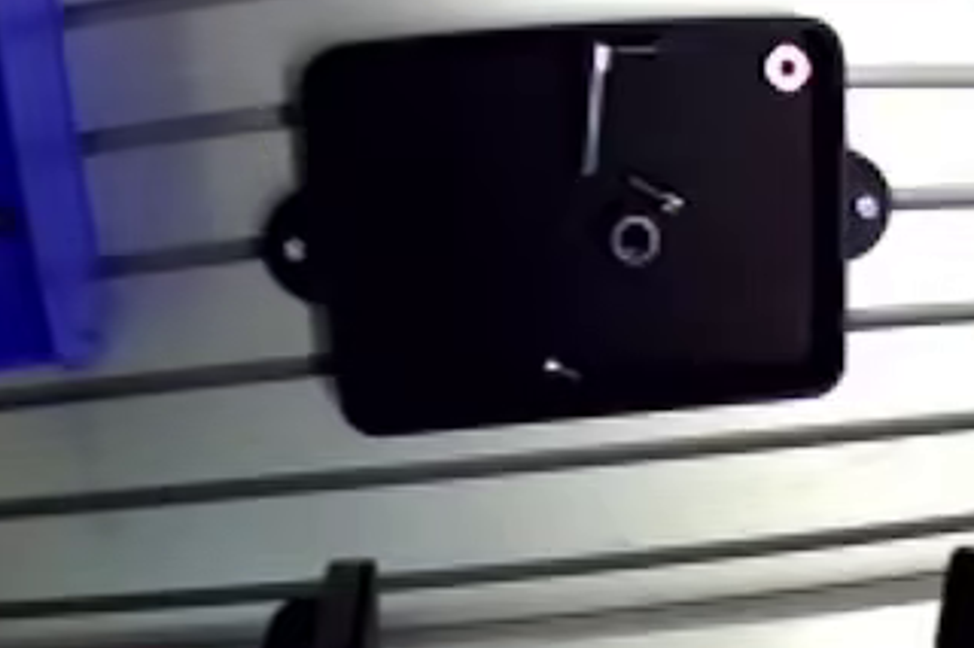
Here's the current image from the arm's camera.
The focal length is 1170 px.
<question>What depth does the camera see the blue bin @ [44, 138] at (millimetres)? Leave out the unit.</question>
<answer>380</answer>
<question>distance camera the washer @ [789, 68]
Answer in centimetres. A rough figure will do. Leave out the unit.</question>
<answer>41</answer>
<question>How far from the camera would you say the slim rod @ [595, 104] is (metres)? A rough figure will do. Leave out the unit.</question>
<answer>0.41</answer>
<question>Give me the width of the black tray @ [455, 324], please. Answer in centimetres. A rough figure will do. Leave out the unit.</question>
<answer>15</answer>
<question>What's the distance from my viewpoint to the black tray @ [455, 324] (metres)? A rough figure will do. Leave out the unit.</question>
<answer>0.45</answer>
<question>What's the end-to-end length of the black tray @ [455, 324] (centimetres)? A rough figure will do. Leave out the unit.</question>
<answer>25</answer>
